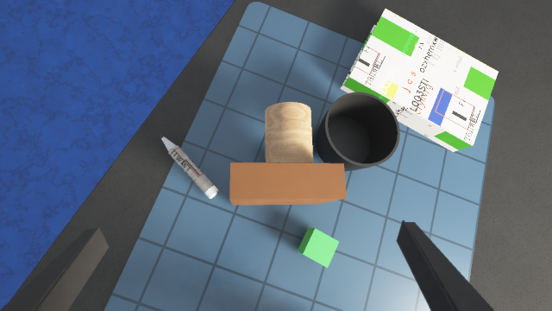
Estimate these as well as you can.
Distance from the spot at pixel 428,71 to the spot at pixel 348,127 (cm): 13
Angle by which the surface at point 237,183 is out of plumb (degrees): 90
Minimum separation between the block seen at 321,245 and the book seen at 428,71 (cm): 18
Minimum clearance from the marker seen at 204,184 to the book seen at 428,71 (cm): 21
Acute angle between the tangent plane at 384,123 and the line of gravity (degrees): 4
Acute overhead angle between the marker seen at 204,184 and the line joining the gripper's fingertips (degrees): 47
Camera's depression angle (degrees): 75
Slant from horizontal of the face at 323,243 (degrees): 0
